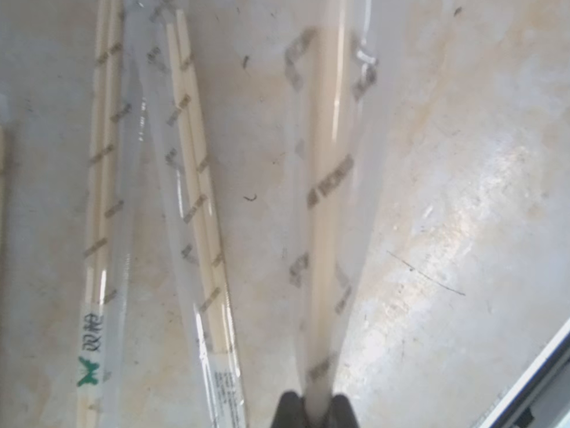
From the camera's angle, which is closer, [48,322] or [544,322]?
[544,322]

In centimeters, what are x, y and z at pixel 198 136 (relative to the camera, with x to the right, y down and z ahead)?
(-3.4, -3.0, 15.8)

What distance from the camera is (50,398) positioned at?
19.1cm

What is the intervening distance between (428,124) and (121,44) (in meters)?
0.12

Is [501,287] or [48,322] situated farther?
[48,322]

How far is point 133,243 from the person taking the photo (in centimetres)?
17.1

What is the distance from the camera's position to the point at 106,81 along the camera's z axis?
15.7 centimetres

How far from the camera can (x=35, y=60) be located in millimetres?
158

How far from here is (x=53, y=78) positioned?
15.9 centimetres

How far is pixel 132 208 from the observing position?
6.62 inches

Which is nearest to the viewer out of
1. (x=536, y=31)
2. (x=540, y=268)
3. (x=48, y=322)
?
(x=536, y=31)

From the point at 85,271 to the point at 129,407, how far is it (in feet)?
0.20

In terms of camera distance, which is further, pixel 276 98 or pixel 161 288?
pixel 161 288

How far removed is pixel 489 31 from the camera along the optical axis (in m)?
0.14

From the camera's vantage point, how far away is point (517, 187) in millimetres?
151

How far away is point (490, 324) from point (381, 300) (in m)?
0.05

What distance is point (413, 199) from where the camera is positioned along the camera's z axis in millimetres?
156

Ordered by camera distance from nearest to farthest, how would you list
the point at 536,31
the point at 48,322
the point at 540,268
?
1. the point at 536,31
2. the point at 540,268
3. the point at 48,322

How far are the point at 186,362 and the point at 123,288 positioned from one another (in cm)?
4.1

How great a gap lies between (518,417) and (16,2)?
26.7cm

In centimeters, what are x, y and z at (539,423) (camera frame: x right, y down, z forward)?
(11.4, 8.7, 17.4)

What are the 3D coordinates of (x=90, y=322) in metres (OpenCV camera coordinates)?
(-0.085, 0.044, 0.179)

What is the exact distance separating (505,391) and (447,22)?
0.483ft
